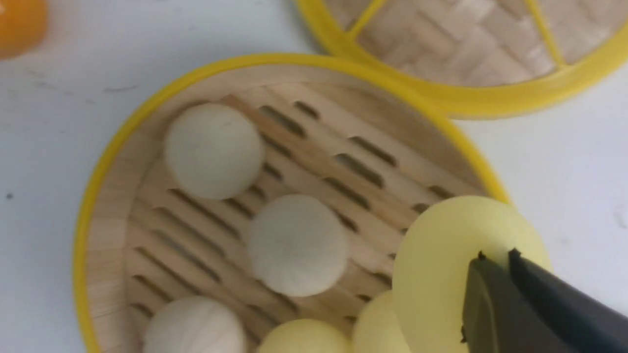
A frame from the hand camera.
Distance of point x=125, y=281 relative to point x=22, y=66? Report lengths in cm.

Roughly 17.3 centimetres.

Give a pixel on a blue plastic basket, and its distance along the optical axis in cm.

This image doesn't seem to have a blue plastic basket in it.

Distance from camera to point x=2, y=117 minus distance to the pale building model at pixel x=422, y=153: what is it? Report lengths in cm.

I don't see the pale building model anywhere in the frame.

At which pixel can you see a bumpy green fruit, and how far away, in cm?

The camera can't see the bumpy green fruit from here.

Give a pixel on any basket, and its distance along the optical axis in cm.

x=146, y=112, 23.5 centimetres

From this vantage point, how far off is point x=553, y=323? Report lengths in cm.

Roughly 8.3 centimetres.

